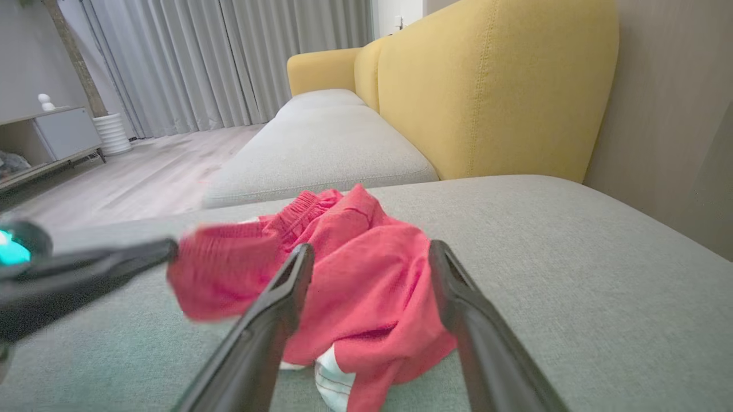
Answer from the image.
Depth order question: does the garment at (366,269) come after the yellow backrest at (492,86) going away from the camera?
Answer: no
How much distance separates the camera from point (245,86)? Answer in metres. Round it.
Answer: 3.3
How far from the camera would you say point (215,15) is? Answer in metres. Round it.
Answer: 2.9
